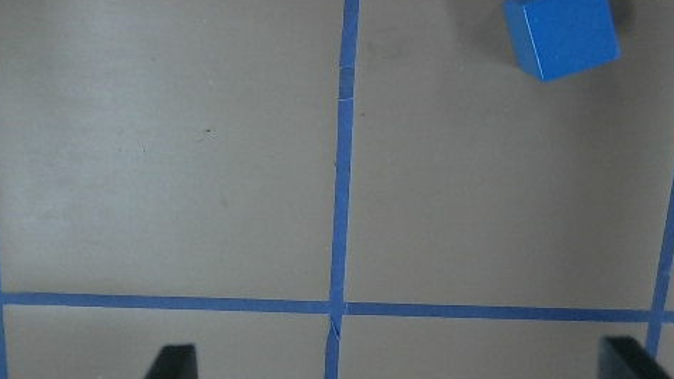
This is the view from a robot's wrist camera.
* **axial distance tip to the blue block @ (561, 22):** 23.8 cm
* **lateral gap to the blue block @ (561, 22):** 11.5 cm to the right
